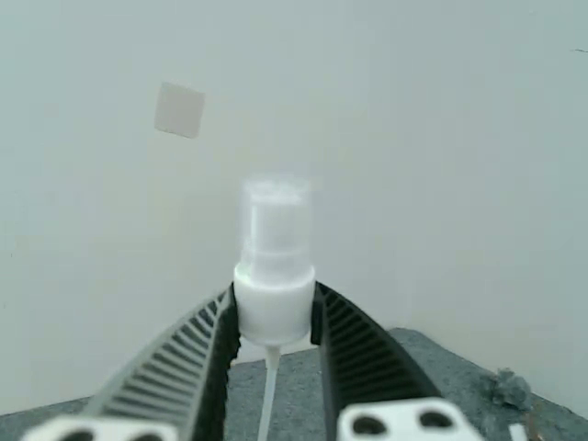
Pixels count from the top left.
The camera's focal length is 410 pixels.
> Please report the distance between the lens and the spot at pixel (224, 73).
It's roughly 55.6 centimetres from the lens.
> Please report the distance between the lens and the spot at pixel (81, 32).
It's roughly 45.0 centimetres from the lens.
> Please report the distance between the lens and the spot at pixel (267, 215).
It's roughly 11.2 centimetres from the lens.
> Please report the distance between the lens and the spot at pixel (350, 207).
It's roughly 74.7 centimetres from the lens.
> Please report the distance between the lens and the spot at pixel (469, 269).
It's roughly 78.5 centimetres from the lens.
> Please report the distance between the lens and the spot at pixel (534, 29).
It's roughly 69.4 centimetres from the lens.
